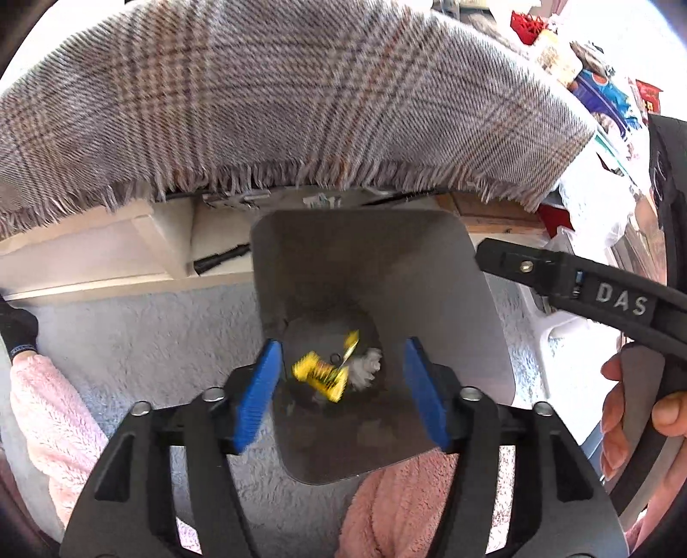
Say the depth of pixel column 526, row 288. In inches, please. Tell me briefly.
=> Measured from the camera, pixel column 526, row 288 is 20.9 in away.
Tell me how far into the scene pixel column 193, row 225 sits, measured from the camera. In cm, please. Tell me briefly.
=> The range from the camera to pixel column 193, row 225 is 35.8 cm.
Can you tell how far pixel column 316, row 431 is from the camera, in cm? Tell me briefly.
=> The range from the camera to pixel column 316, row 431 is 13.7 cm.
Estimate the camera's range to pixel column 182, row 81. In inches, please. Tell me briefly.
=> The z-distance from the camera to pixel column 182, row 81 is 3.5 in.
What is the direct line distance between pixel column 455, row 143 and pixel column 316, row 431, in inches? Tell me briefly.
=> The distance separating pixel column 455, row 143 and pixel column 316, row 431 is roughly 9.1 in.
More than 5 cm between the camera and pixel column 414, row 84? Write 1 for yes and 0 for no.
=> 1
